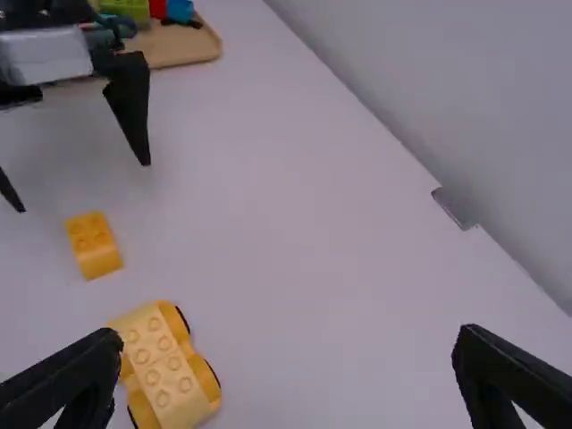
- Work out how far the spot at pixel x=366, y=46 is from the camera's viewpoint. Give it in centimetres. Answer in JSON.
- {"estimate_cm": 52.3}
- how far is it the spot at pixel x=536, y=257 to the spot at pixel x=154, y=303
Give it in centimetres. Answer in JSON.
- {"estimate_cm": 44.1}
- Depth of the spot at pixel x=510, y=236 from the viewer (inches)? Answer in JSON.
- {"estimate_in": 17.6}
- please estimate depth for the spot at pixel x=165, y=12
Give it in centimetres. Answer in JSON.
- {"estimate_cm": 51.3}
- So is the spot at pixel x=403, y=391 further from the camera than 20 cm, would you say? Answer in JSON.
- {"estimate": true}
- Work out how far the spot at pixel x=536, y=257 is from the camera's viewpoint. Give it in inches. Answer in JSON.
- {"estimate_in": 16.9}
